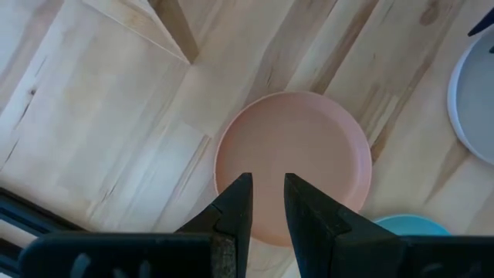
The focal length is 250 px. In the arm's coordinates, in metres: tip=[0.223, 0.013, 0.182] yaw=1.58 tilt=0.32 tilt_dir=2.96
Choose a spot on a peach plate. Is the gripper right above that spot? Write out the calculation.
Peach plate: pixel (293, 147)
Going straight down, the gripper lands at: (247, 151)
Gap right in the image ≈ 0.057 m
Gap up in the image ≈ 0.005 m
Image right, in the arm's axes = (cos(yaw), sin(yaw)) = (cos(1.58), sin(1.58)) = (-0.009, 1.000)
Image up, in the arm's axes = (-sin(yaw), cos(yaw)) = (-1.000, -0.009)
Move = gap right × image right + gap up × image up = 0.057 × (-0.009, 1.000) + 0.005 × (-1.000, -0.009) = (-0.006, 0.057) m
New position = tip + move = (0.223, 0.013) + (-0.006, 0.057) = (0.217, 0.070) m
Length of the move = √((-0.006)² + 0.057²) = 0.057 m
Lined up (within 0.02 m)? 0.057 ≥ 0.02, so no
